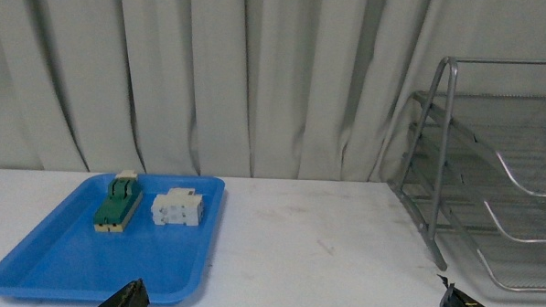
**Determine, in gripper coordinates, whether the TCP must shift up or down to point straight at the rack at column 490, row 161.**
It's down.

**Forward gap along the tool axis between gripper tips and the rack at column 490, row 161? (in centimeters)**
Something like 31.7cm.

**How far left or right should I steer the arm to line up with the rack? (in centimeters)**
Best guess: 26.7cm to the right.

